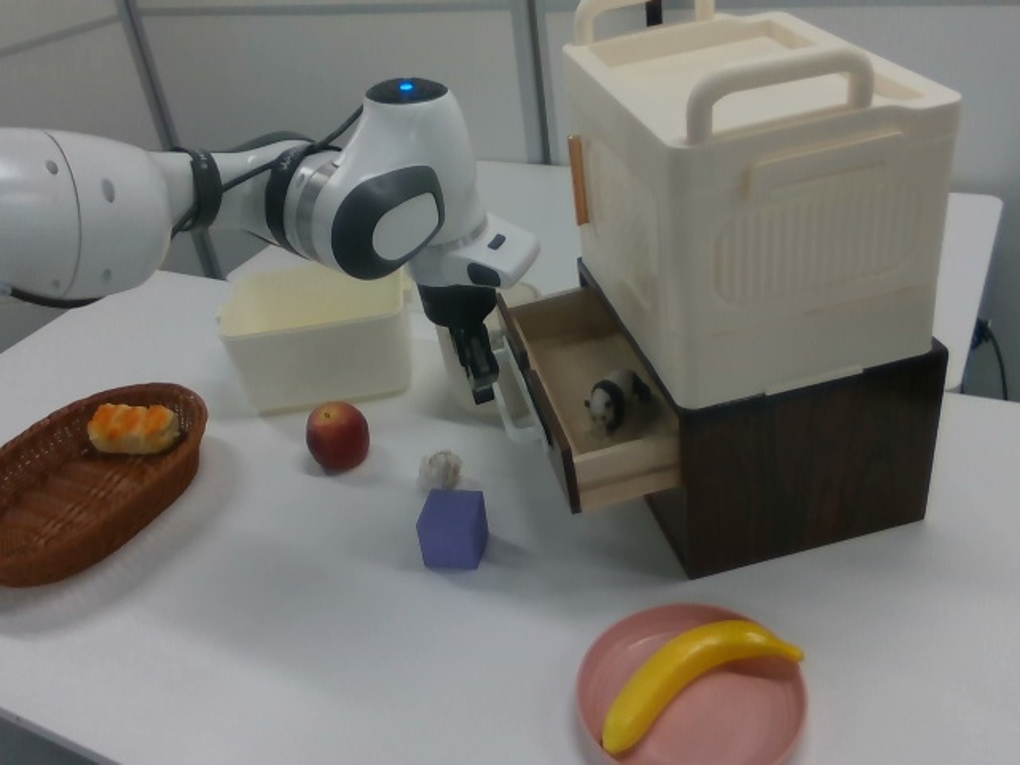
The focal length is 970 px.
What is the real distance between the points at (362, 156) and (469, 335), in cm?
22.5
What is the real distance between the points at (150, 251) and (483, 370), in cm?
38.1
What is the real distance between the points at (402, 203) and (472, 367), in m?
0.216
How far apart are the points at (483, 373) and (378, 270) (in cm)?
18.5
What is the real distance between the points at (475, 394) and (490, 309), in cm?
12.3
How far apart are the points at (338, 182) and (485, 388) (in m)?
0.316
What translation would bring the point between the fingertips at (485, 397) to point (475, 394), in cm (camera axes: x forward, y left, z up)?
-1.7, 1.0, 0.4
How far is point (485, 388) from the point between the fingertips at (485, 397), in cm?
3.0
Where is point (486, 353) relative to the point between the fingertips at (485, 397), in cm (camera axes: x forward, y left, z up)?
-5.7, -0.3, 4.6
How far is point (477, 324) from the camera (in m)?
0.936
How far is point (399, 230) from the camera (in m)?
0.788
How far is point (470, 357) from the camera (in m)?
0.971
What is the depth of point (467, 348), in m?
0.945
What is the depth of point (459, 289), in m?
0.906
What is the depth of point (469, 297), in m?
0.914
